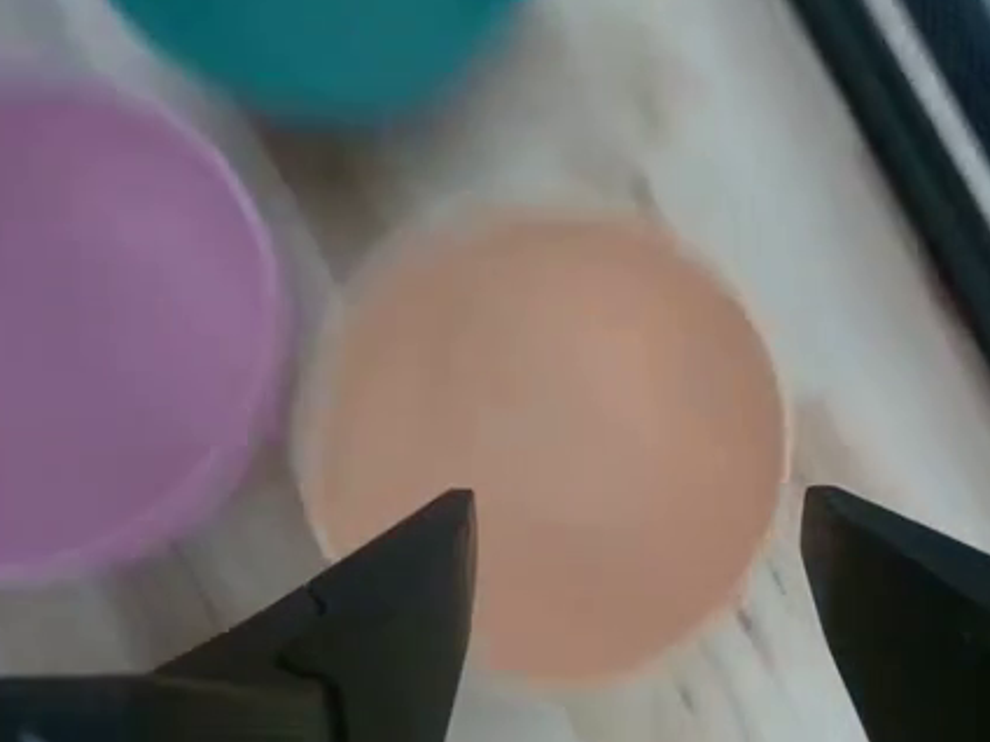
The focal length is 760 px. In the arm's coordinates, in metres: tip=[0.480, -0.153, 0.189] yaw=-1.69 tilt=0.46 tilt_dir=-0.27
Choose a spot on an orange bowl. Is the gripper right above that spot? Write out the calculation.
Orange bowl: at (545, 437)
Where the gripper would land: (556, 477)
Error right in the image ≈ -0.005 m
Error up in the image ≈ 0.017 m
Image right, in the arm's axes = (cos(yaw), sin(yaw)) = (cos(-1.69), sin(-1.69)) = (-0.119, -0.993)
Image up, in the arm's axes = (-sin(yaw), cos(yaw)) = (0.993, -0.119)
Move = error right × image right + error up × image up = -0.005 × (-0.119, -0.993) + 0.017 × (0.993, -0.119) = (0.017, 0.003) m
Target = tip + move = (0.480, -0.153) + (0.017, 0.003) = (0.497, -0.150) m
Length of the move = √(0.017² + 0.003²) = 0.017 m
Lined up (within 0.02 m)? 0.017 < 0.02, so yes
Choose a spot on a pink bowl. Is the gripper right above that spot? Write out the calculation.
Pink bowl: at (29, 323)
Where the gripper would land: (556, 477)
Error right in the image ≈ -0.198 m
Error up in the image ≈ 0.057 m
Image right, in the arm's axes = (cos(yaw), sin(yaw)) = (cos(-1.69), sin(-1.69)) = (-0.119, -0.993)
Image up, in the arm's axes = (-sin(yaw), cos(yaw)) = (0.993, -0.119)
Move = error right × image right + error up × image up = -0.198 × (-0.119, -0.993) + 0.057 × (0.993, -0.119) = (0.080, 0.190) m
Target = tip + move = (0.480, -0.153) + (0.080, 0.190) = (0.560, 0.037) m
Length of the move = √(0.080² + 0.190²) = 0.206 m
Lined up (within 0.02 m)? 0.206 ≥ 0.02, so no
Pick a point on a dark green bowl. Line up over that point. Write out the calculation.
Dark green bowl: at (323, 17)
Where the gripper would land: (556, 477)
Error right in the image ≈ -0.097 m
Error up in the image ≈ 0.186 m
Image right, in the arm's axes = (cos(yaw), sin(yaw)) = (cos(-1.69), sin(-1.69)) = (-0.119, -0.993)
Image up, in the arm's axes = (-sin(yaw), cos(yaw)) = (0.993, -0.119)
Move = error right × image right + error up × image up = -0.097 × (-0.119, -0.993) + 0.186 × (0.993, -0.119) = (0.196, 0.074) m
Target = tip + move = (0.480, -0.153) + (0.196, 0.074) = (0.676, -0.079) m
Length of the move = √(0.196² + 0.074²) = 0.210 m
Lined up before the move (within 0.02 m)? 0.210 ≥ 0.02, so no
